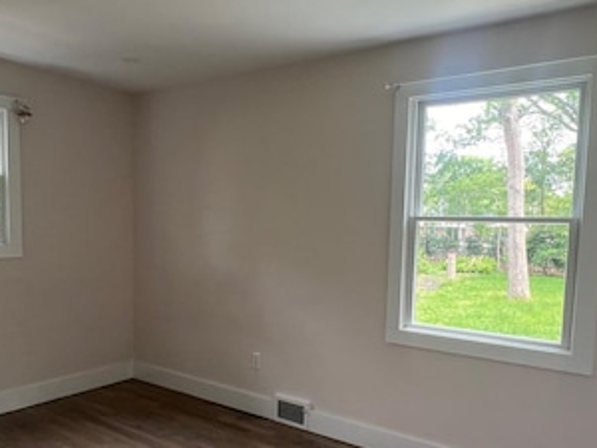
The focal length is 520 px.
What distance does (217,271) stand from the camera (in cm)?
398

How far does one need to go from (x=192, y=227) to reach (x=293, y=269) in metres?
1.07

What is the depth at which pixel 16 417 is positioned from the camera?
141 inches

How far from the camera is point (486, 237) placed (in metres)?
2.80

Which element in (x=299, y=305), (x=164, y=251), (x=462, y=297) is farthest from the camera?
(x=164, y=251)

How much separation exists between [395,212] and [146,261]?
242 centimetres

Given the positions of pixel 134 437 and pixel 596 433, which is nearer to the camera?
pixel 596 433

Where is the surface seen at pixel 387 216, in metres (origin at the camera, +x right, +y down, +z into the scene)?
(0.53, -0.03, 3.09)

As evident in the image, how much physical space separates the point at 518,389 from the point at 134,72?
332 cm

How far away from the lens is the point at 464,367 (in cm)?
279

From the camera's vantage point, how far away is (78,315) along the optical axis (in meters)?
4.18

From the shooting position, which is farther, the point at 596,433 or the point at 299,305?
the point at 299,305

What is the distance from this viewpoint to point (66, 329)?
4.09m

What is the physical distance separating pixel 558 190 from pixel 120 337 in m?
3.62

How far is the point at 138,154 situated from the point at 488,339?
3229mm

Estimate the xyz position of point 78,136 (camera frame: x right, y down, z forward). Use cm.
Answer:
(-172, -66, 417)

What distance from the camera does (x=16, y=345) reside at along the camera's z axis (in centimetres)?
378

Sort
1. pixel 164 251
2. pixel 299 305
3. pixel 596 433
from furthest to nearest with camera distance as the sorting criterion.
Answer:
pixel 164 251 > pixel 299 305 > pixel 596 433

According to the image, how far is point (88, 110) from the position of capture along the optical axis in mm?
4237

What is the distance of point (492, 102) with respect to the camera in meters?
2.84

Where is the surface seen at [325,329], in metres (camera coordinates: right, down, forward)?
(0.18, 0.72, 3.36)

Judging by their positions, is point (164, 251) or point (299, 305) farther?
point (164, 251)

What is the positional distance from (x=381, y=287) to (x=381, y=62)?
4.39 ft
